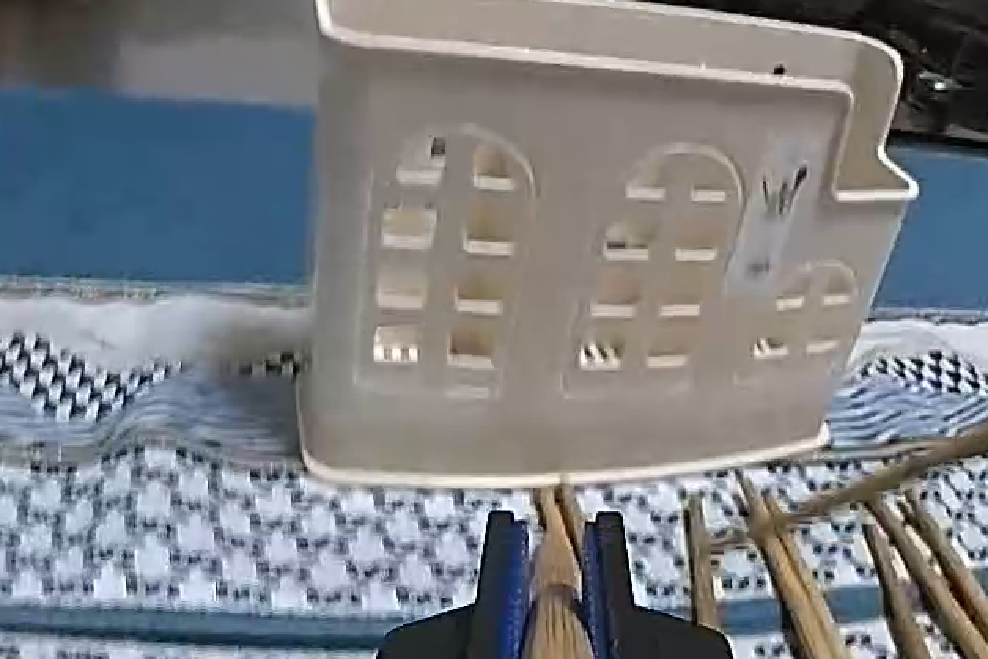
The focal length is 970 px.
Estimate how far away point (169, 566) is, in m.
0.247
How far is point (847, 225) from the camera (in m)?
0.297
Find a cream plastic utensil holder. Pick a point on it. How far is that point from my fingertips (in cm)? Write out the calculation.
Where the fingertips would meet: at (555, 549), depth ≈ 13.1 cm
Cream plastic utensil holder: at (604, 235), depth ≈ 26.8 cm
Forward = object depth - fingertip depth = 26.8 - 13.1 = 13.7 cm
Right of the fingertips ≈ 1.3 cm
Down from the fingertips ≈ -5.2 cm
Distance = √(forward² + right² + down²) = √(13.7² + 1.3² + (-5.2)²) = 14.7 cm
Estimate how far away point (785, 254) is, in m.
0.293
